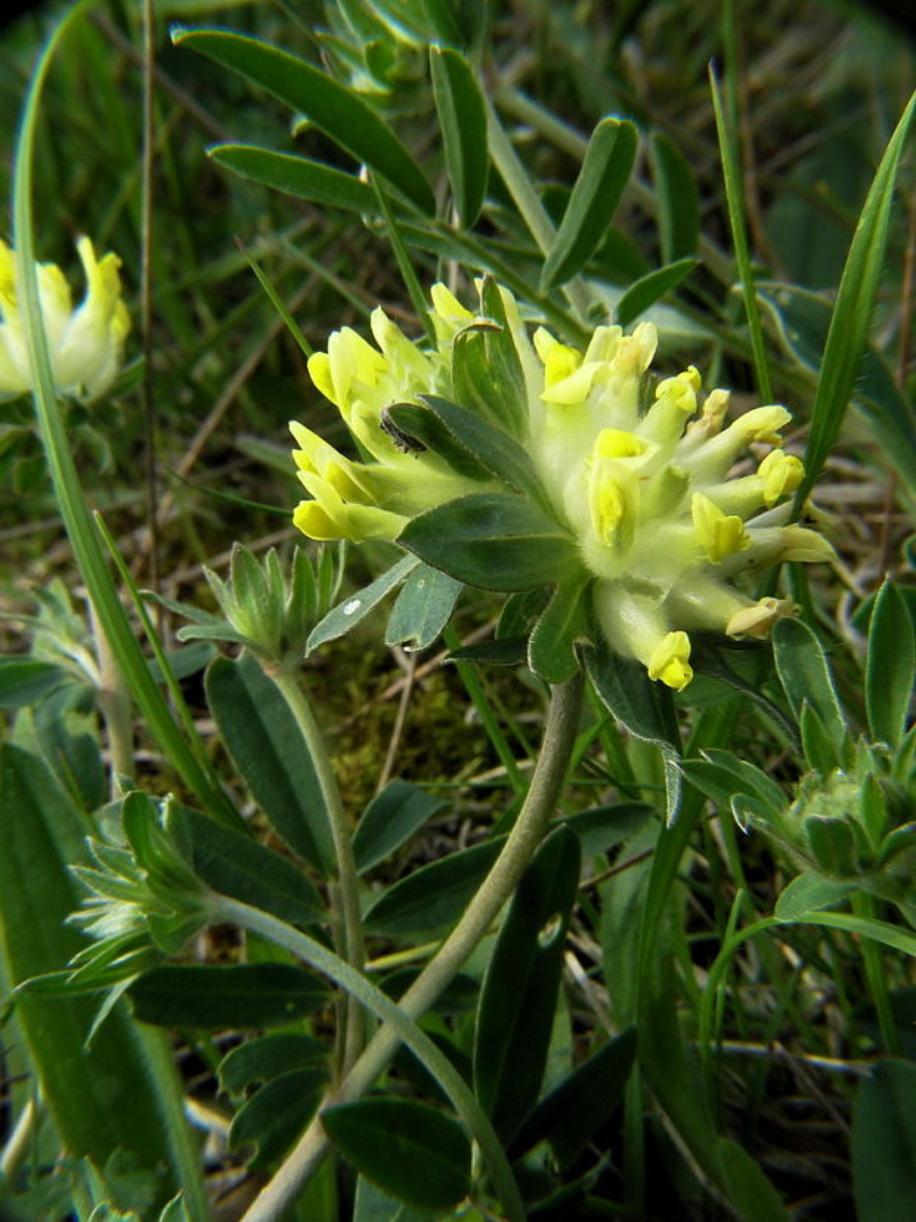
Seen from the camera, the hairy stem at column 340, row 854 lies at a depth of 133 mm.
